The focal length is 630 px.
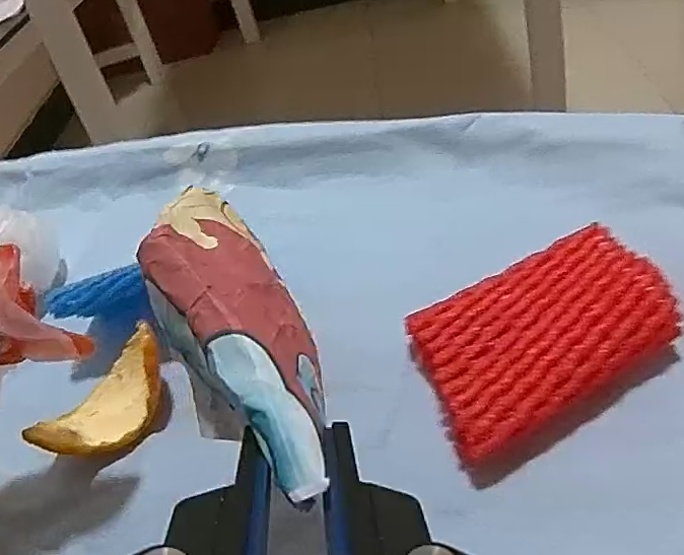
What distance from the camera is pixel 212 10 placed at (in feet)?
5.799

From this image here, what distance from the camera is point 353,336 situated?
0.252m

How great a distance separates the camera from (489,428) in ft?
0.618

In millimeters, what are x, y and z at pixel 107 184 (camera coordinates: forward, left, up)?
(374, 148, 60)

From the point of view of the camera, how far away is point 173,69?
1746 mm

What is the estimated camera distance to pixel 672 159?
263mm

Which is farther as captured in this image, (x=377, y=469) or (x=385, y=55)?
(x=385, y=55)

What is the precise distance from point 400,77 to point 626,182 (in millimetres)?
1215

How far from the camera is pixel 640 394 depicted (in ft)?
0.652

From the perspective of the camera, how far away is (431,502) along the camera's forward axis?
192 millimetres

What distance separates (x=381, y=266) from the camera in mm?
277

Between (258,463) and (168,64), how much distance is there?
1.870 m

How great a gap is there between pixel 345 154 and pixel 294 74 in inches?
51.02

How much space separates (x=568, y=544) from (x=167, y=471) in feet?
0.480

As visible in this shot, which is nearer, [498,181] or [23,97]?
[498,181]

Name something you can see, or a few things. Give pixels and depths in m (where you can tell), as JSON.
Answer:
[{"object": "blue foam net", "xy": [100, 295]}, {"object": "orange peel", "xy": [111, 412], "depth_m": 0.243}, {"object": "red foam net", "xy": [547, 326]}]

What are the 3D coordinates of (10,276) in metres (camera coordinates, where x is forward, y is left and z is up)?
(0.175, 0.103, 0.001)

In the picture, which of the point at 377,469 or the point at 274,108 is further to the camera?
the point at 274,108
